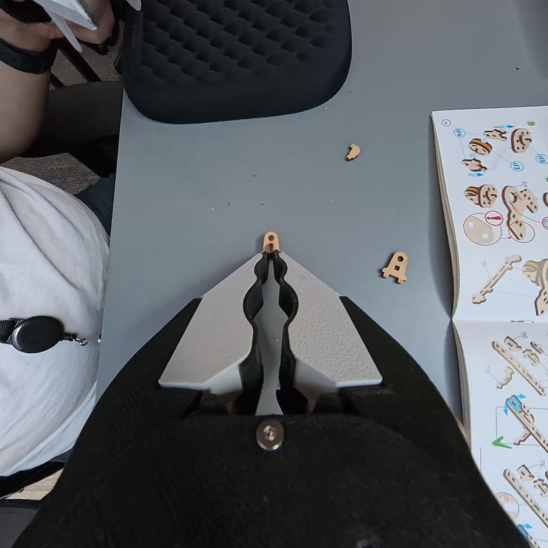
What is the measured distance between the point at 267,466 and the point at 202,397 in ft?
0.080

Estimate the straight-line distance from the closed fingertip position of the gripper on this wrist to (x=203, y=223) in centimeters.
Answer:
6.2

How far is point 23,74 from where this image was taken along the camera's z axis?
23.3cm

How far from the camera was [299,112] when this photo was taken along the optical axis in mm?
183

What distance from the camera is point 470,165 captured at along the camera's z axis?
0.159m

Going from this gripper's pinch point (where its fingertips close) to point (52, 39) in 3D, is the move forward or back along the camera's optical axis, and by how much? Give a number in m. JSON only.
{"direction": "forward", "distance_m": 0.063}

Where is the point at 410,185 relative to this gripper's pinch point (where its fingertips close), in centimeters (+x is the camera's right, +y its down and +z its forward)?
(10.0, -5.1, 1.3)

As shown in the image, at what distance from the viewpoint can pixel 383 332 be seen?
0.080m

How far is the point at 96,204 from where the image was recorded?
0.317 metres

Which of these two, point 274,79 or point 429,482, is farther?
point 274,79

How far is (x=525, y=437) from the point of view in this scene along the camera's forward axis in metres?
0.131

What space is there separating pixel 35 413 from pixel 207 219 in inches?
9.62

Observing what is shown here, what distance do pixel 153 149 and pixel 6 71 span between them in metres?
0.193

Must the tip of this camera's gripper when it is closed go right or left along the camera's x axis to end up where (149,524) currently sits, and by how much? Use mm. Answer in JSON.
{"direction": "left", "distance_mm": 19}

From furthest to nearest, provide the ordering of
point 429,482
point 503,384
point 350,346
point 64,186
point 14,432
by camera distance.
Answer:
point 64,186 > point 14,432 > point 503,384 > point 350,346 > point 429,482

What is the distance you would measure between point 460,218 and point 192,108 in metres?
0.208

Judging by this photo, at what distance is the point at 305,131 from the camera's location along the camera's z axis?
18.0 centimetres

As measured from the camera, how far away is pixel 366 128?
176 mm

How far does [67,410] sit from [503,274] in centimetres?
39.6

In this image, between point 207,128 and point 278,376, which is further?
point 207,128

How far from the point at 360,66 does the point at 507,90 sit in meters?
0.109

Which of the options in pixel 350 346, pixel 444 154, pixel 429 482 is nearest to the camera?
pixel 429 482

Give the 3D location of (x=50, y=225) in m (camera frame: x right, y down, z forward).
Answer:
(-0.222, -0.048, 0.229)

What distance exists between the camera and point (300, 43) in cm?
17.1

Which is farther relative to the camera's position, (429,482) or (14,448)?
(14,448)

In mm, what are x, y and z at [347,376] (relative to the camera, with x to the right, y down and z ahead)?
(21, 29, 66)

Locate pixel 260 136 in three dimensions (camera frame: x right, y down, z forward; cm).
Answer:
(-1.1, -10.9, 18.2)
